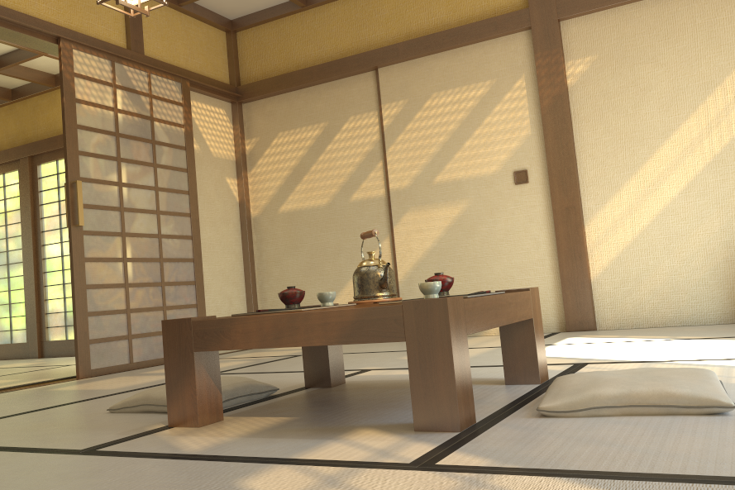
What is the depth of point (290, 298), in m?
2.644
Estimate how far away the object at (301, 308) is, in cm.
272.0
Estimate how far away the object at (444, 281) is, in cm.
252.5
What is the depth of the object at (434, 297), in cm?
246.6
